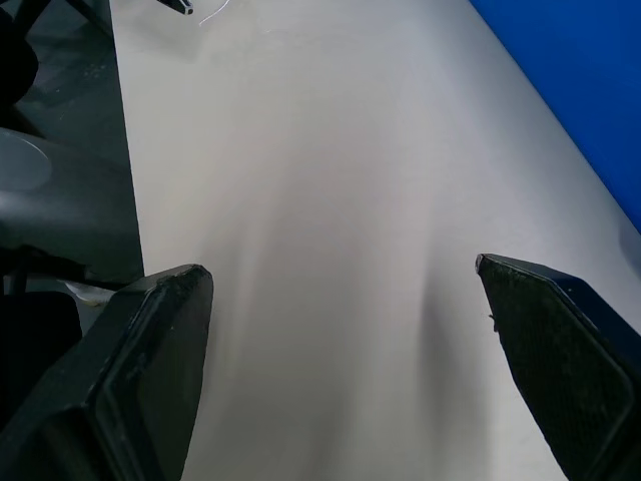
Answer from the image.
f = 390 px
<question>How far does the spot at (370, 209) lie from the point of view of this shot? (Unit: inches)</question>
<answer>around 6.4 inches</answer>
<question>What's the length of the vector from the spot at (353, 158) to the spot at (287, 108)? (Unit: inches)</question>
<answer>around 1.9 inches</answer>
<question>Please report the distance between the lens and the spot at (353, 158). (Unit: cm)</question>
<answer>around 17.7 centimetres</answer>
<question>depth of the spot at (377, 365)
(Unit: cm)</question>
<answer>around 13.2 centimetres</answer>
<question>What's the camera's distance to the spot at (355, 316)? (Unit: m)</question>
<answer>around 0.142 metres</answer>
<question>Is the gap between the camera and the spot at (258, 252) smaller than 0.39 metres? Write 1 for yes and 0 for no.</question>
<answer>1</answer>
